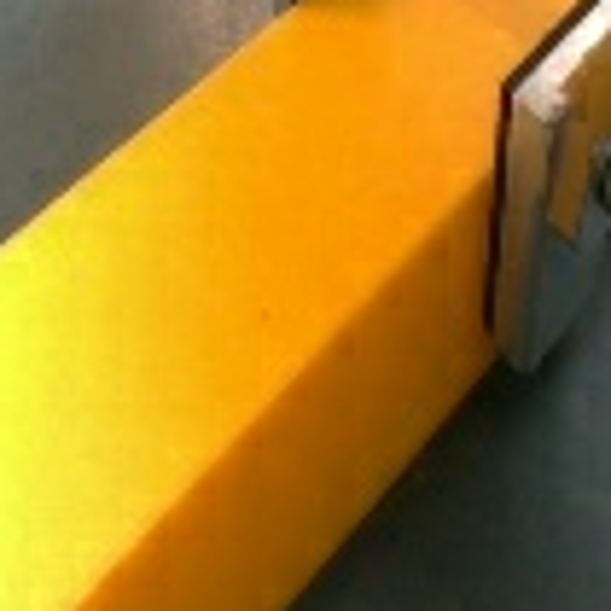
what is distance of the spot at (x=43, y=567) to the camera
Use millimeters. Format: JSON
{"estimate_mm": 91}

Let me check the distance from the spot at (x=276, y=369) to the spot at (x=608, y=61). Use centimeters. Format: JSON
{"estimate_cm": 4.6}

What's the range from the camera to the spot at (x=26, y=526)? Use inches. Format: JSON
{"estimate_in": 3.7}

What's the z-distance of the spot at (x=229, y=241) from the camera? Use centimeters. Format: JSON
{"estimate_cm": 10.8}

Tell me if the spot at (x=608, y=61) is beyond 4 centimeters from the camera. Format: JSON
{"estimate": true}

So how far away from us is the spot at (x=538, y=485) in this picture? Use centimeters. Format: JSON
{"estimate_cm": 13.4}

